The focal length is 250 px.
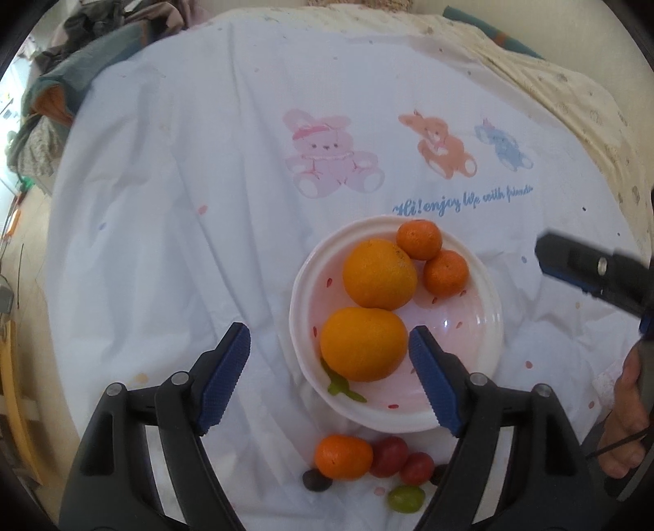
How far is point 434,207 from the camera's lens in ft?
0.89

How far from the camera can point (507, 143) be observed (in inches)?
13.69

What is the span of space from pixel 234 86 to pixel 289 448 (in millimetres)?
464

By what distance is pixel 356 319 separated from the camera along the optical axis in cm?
16.8

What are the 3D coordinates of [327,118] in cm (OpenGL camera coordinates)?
(-0.1, 20.3, -31.4)

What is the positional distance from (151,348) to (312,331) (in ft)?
0.45

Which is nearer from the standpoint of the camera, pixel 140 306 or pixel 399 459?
pixel 399 459

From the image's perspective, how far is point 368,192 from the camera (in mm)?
273

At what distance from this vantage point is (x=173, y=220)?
0.700ft

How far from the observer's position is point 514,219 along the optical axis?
277 mm

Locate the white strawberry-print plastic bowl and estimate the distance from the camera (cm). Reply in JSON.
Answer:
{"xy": [488, 293], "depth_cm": 21.4}

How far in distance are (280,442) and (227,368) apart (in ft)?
0.40

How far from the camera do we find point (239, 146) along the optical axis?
268 mm

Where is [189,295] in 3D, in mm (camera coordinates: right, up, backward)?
(-118, -28, -189)

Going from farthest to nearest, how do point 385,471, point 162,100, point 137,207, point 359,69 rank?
point 359,69 > point 162,100 > point 137,207 > point 385,471

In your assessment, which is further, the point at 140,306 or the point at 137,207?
the point at 137,207

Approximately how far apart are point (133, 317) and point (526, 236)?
0.46 meters

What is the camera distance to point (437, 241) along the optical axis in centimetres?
21.3
